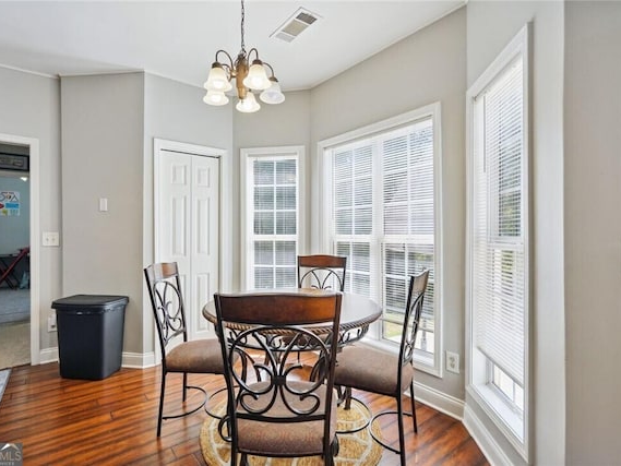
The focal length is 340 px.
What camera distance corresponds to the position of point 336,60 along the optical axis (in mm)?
2918

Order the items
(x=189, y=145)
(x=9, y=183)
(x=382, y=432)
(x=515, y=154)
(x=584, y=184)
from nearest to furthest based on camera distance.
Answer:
(x=584, y=184)
(x=515, y=154)
(x=382, y=432)
(x=189, y=145)
(x=9, y=183)

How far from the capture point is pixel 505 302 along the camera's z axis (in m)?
1.73

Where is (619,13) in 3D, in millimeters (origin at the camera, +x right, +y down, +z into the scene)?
(964, -685, 1074)

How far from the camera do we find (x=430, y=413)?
89.1 inches

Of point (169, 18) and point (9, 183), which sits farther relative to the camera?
point (9, 183)

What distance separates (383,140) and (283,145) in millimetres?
1127

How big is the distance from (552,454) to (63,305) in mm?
3242

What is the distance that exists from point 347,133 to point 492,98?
1.32 metres

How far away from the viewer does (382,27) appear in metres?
2.46

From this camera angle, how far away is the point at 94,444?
6.13ft

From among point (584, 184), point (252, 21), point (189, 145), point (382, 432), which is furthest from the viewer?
point (189, 145)

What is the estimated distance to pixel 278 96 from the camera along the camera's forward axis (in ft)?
6.57

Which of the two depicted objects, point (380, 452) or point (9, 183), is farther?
point (9, 183)

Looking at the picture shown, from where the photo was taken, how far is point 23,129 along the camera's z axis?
9.81ft

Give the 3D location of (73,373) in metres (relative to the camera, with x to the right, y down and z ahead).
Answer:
(-1.96, 1.16, 2.73)

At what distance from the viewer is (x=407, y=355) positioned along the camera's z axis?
1829mm

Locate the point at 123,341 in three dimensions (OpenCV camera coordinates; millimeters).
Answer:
(-1711, 990, 3039)

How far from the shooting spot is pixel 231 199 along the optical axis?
3588mm

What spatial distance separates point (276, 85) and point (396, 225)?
4.63ft

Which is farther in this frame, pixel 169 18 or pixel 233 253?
pixel 233 253

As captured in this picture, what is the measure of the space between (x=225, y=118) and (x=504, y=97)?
105 inches

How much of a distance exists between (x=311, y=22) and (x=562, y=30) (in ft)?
5.54
